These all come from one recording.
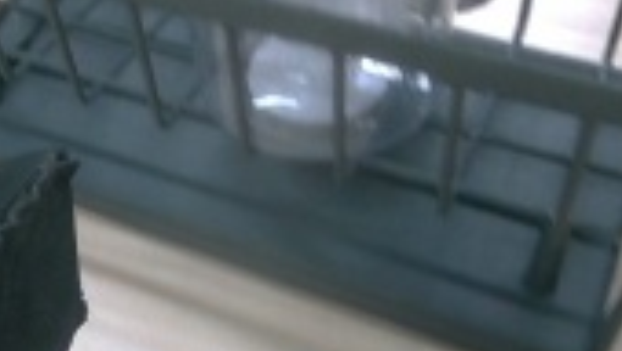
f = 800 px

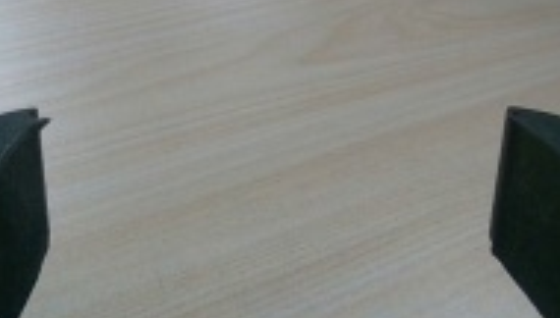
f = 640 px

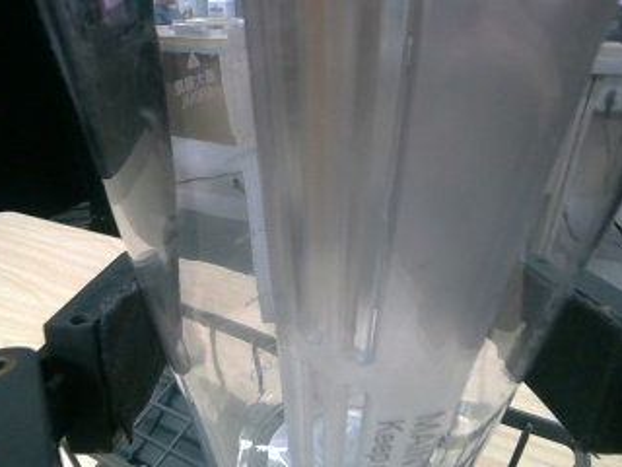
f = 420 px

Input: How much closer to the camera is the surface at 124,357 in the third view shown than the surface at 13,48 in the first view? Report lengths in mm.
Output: 206 millimetres.
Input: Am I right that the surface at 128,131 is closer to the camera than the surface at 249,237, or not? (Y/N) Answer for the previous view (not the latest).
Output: N.
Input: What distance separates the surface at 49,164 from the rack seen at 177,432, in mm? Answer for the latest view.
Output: ~890 millimetres.
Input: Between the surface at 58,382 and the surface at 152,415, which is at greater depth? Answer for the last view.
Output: The surface at 152,415.
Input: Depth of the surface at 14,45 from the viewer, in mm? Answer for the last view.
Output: ~809 millimetres.
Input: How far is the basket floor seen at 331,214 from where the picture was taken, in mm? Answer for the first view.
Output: ~239 millimetres.
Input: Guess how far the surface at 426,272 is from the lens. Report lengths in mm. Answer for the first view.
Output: ~227 millimetres.
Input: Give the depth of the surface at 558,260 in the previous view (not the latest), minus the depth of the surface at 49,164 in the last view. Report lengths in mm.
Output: -841 millimetres.
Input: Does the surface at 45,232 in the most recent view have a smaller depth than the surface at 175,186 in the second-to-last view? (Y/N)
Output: N.
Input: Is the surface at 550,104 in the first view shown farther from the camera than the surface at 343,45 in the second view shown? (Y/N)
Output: N.
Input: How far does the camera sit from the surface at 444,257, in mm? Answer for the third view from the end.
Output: ~228 millimetres.
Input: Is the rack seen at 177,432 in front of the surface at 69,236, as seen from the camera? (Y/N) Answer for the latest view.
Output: Y.
